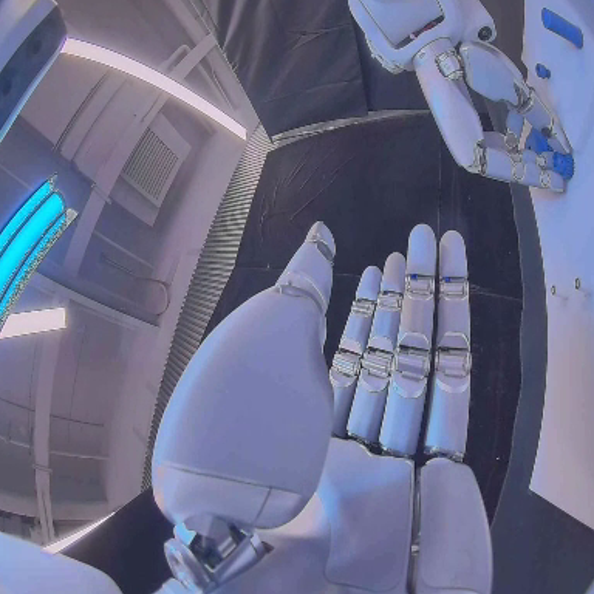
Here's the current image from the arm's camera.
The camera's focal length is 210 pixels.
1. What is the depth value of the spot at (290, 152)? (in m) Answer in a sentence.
In this image, the depth of the spot at (290, 152) is roughly 1.30 metres.
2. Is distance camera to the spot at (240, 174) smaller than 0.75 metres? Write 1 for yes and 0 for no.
0
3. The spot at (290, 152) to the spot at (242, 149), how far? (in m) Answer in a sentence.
Measured in 3D, the distance from the spot at (290, 152) to the spot at (242, 149) is 0.73 metres.
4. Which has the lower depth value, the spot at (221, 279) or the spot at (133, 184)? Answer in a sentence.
Of the spot at (221, 279) and the spot at (133, 184), nearest the camera position is the spot at (221, 279).
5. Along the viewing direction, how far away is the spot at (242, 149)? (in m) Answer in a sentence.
The distance from the camera to the spot at (242, 149) is 1.76 metres.
